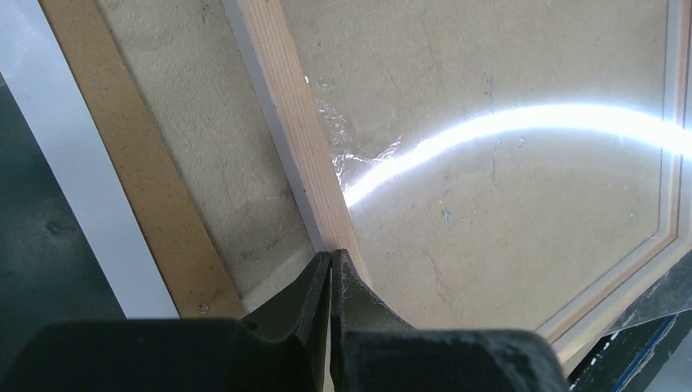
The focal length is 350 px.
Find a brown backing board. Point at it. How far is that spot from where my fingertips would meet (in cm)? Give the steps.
Where the fingertips would meet: at (332, 258), depth: about 14.8 cm
Brown backing board: at (186, 256), depth: about 13.7 cm
Forward = object depth - fingertip depth = 13.7 - 14.8 = -1.1 cm
Right of the fingertips: about -5.7 cm
Down from the fingertips: about -0.2 cm
Total distance = sqrt(forward^2 + right^2 + down^2) = sqrt((-1.1)^2 + (-5.7)^2 + (-0.2)^2) = 5.8 cm
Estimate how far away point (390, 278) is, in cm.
19.1
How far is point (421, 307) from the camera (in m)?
0.207
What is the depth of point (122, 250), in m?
0.126
